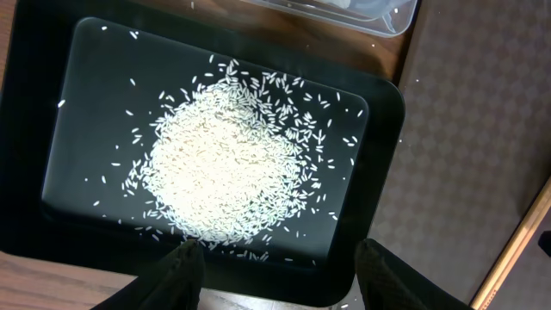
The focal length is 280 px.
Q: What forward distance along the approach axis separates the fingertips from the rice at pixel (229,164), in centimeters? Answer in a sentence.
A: The axial distance from the jaws to the rice at pixel (229,164) is 14 cm.
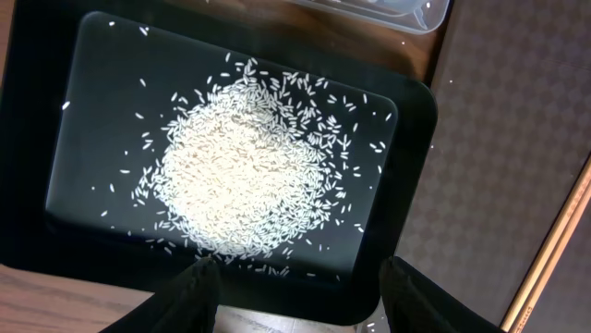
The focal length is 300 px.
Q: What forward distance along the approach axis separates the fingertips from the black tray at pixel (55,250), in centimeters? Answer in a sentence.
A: The axial distance from the jaws to the black tray at pixel (55,250) is 9 cm.
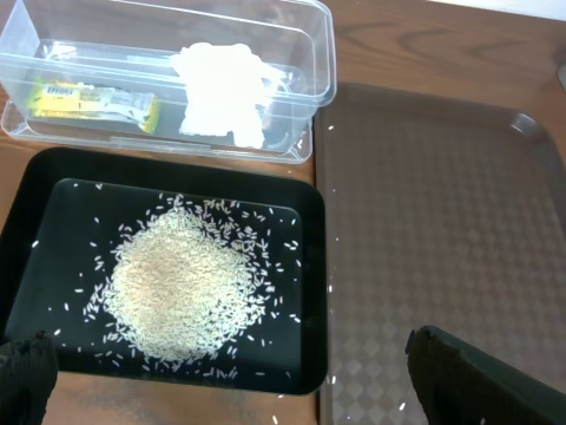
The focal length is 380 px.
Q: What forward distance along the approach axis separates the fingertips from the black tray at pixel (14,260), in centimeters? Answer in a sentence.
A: The axial distance from the jaws to the black tray at pixel (14,260) is 20 cm.
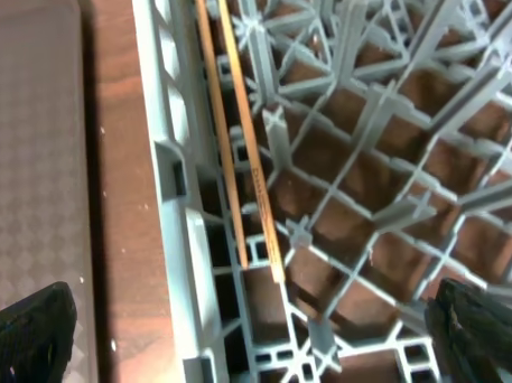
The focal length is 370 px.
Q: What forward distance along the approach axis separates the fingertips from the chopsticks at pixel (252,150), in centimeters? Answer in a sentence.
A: The axial distance from the jaws to the chopsticks at pixel (252,150) is 16 cm.
